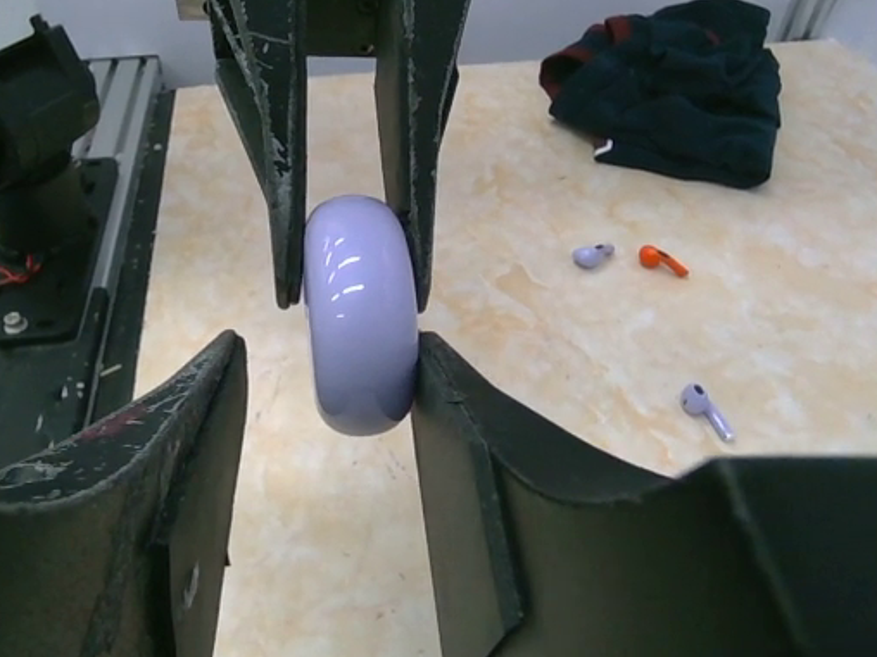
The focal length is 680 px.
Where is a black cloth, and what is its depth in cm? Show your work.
Location: (670, 85)
Endpoints: (543, 60), (778, 100)
Span in pixels = sqrt((778 - 543)^2 + (100 - 60)^2) = 238 px
Real span: about 20.2 cm
Depth = focal length * real span / span in pixels = 680 * 20.2 / 238 = 57.7 cm
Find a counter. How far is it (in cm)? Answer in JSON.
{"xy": [541, 354], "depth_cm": 39.7}
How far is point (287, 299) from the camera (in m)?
0.14
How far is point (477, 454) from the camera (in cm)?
8.9
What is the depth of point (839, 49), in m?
0.71
